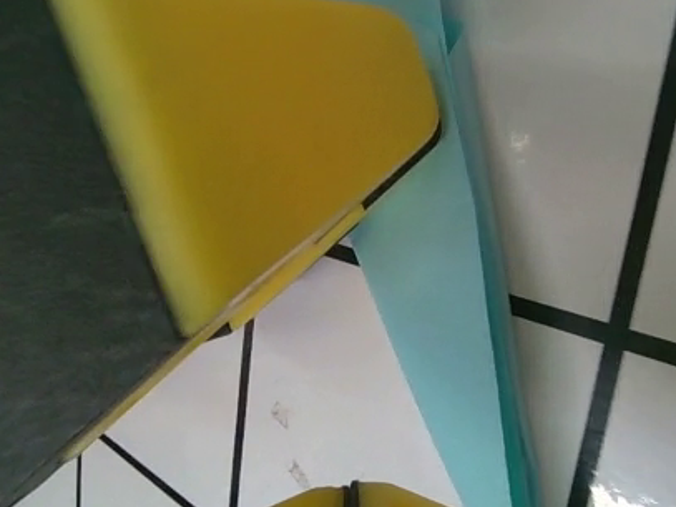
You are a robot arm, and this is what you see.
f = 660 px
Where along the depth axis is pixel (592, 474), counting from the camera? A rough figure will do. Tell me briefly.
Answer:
I'd estimate 12 cm.
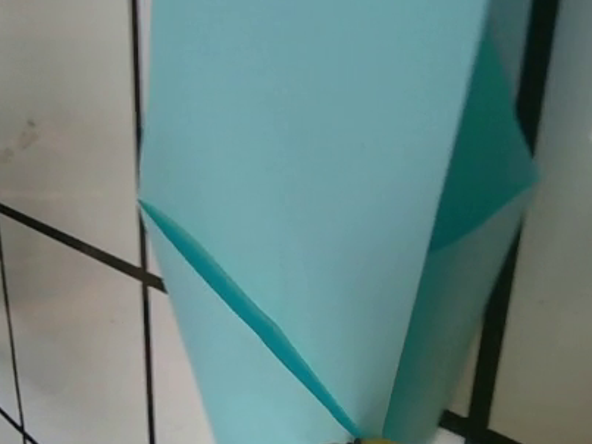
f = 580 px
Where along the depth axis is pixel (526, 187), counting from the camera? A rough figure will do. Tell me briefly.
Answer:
I'd estimate 8 cm.
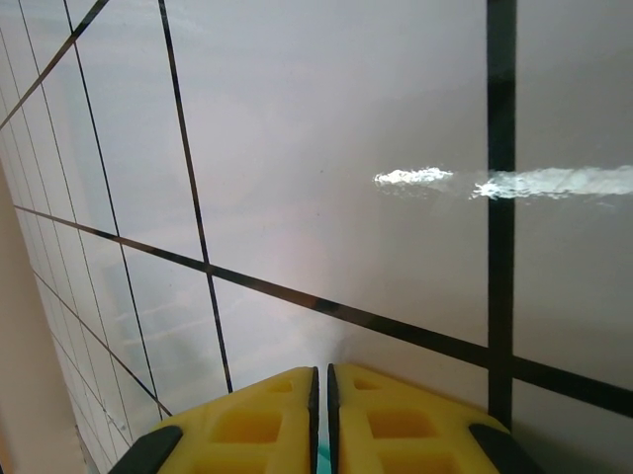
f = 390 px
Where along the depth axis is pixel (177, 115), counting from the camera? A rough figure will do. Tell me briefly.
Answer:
I'd estimate 12 cm.
